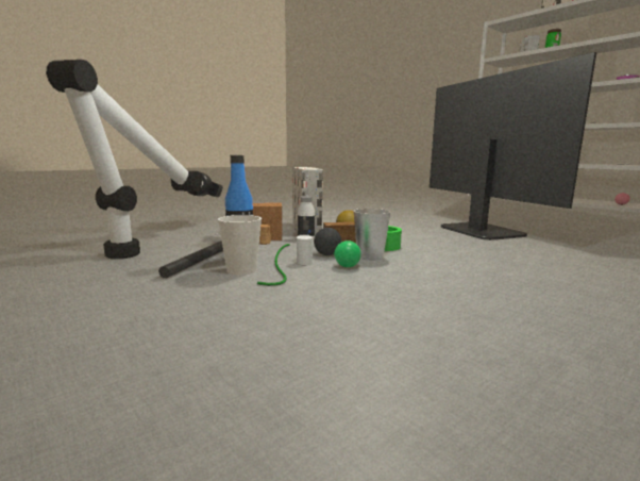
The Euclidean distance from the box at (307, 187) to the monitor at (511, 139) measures 0.59 m.
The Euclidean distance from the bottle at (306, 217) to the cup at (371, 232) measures 0.24 m.
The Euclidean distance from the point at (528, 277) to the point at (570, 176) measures 0.33 m.
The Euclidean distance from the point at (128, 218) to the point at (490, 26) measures 2.06 m.
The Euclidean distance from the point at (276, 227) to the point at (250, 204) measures 0.22 m.
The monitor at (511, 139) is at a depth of 1.09 m.
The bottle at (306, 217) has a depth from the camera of 1.05 m.
